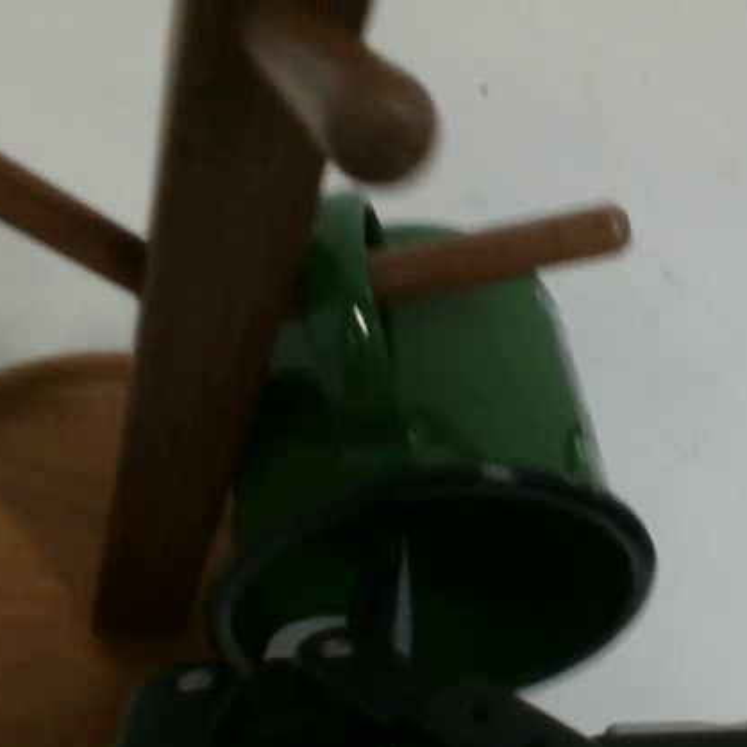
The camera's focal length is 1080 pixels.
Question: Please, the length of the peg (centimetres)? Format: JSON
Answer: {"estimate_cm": 4.4}

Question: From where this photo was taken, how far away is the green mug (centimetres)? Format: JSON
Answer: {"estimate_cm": 19.5}

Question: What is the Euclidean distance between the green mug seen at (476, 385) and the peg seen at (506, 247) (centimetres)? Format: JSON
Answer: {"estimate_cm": 2.6}

